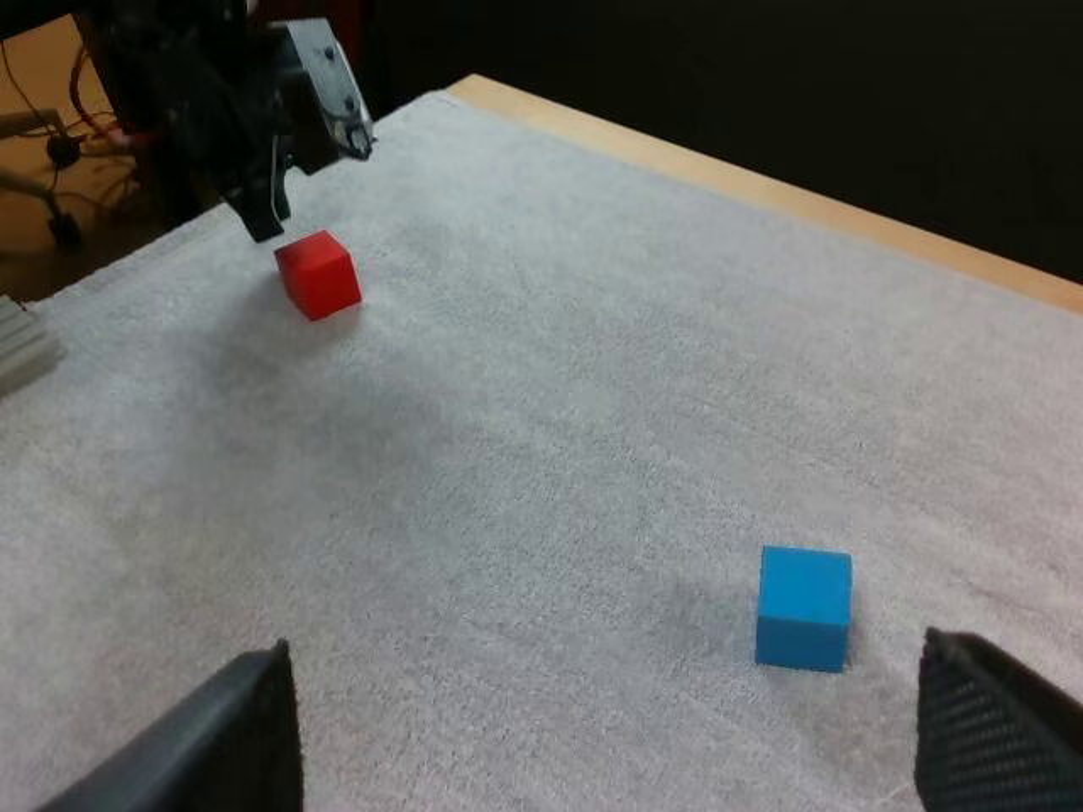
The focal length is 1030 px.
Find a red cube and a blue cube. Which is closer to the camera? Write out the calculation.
Red cube: pixel (317, 271), depth ≈ 67.6 cm
Blue cube: pixel (802, 621), depth ≈ 45.6 cm
Depths: 45.6 < 67.6
Closer: blue cube
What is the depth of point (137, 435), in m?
0.63
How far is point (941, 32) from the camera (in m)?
0.89
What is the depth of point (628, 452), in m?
0.59
